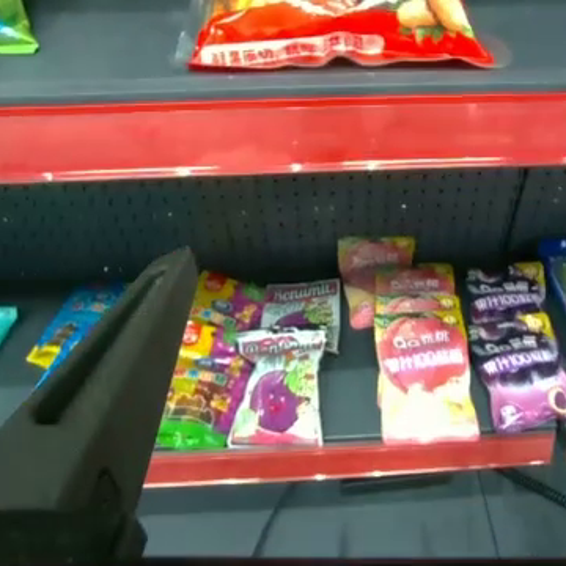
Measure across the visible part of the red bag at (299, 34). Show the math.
Actual size ≈ 15.8 cm
Edge pixels: (198, 34), (472, 34)
Size in pixels = 472 - 198 = 274 px
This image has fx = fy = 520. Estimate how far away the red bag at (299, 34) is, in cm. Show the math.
Depth = focal length × actual size / size in pixels = 520 × 15.8 / 274 = 30.0 cm
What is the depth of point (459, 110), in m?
0.284
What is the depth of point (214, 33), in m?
0.299
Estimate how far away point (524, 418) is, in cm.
59.2
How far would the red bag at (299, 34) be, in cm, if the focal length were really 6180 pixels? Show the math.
Depth = focal length × actual size / size in pixels = 6180 × 15.8 / 274 = 356.4 cm
